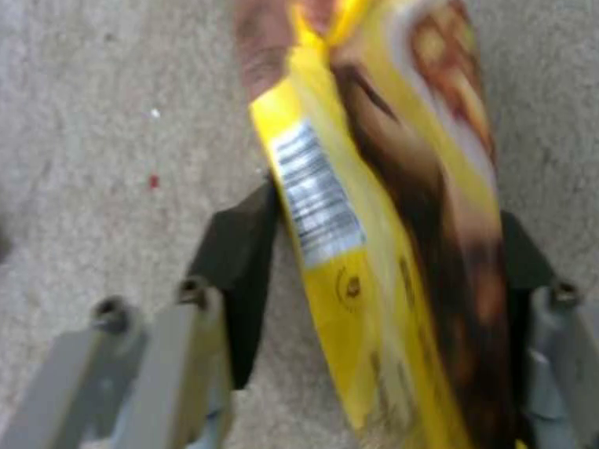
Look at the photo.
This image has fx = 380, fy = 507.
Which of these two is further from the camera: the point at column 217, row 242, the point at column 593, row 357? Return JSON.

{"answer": "point at column 217, row 242"}

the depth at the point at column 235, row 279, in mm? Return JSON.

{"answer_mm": 91}

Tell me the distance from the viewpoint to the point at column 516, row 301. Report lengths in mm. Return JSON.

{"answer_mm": 85}

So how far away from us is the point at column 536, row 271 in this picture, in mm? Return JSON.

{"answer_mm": 87}

